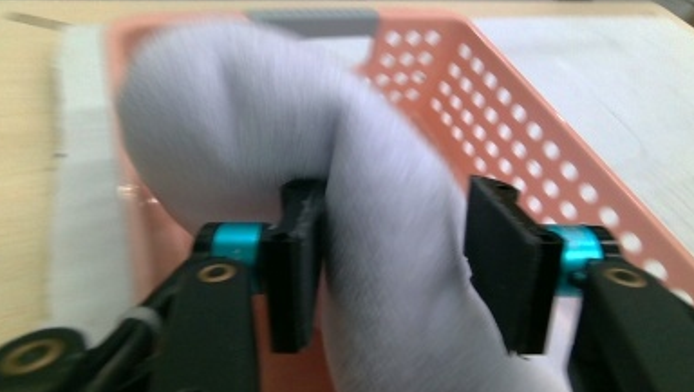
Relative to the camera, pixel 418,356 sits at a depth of 88 mm.
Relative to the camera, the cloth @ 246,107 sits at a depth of 93 mm.
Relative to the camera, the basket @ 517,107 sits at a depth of 231 mm.
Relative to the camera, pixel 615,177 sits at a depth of 191 mm.
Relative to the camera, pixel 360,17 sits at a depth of 239 mm.
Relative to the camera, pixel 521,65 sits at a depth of 402 mm.
